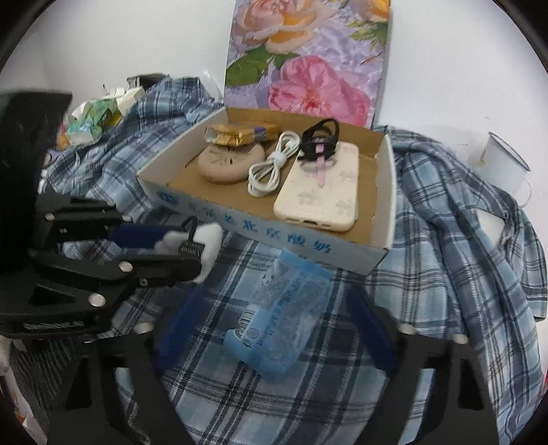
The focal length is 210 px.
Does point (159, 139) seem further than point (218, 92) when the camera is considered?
No

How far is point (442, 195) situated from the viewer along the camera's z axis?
0.176 meters

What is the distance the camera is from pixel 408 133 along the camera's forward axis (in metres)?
0.259

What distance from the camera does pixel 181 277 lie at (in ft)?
0.394

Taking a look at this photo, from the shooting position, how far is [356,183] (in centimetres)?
19.3

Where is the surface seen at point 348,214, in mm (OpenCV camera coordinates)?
(62, -12, 168)

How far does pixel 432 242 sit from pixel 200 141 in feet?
0.984

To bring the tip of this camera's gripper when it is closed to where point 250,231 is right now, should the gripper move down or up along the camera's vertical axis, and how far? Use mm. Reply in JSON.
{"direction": "up", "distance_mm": 34}

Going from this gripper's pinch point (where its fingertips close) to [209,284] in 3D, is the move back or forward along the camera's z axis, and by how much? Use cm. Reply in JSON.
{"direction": "forward", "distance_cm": 2.5}

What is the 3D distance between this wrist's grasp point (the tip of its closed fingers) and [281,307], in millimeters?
17

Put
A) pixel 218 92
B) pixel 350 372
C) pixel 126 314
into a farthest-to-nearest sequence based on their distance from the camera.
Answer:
1. pixel 218 92
2. pixel 126 314
3. pixel 350 372

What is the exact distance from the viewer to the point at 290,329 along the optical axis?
110 mm

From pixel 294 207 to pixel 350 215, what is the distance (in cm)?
4.8

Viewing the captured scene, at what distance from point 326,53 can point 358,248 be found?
313 mm

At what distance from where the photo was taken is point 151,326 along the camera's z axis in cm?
6.8

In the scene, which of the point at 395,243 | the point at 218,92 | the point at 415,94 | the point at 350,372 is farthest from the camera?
the point at 218,92

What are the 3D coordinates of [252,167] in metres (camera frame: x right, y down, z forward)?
(-0.021, -0.062, 0.205)

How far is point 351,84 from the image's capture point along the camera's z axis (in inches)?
9.93

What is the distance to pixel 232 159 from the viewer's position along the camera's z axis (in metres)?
0.225

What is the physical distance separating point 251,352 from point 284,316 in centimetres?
2.9

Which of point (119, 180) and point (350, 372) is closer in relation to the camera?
point (350, 372)

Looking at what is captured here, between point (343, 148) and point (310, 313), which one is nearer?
point (310, 313)

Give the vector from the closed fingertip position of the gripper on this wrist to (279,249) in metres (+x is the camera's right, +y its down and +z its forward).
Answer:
(0.004, -0.020, 0.042)

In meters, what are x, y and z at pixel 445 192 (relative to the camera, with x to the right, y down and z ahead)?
(0.190, -0.040, 0.173)

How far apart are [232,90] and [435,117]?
1.368 feet

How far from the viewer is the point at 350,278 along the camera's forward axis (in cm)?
15.2

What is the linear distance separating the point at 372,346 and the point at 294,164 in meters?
0.193
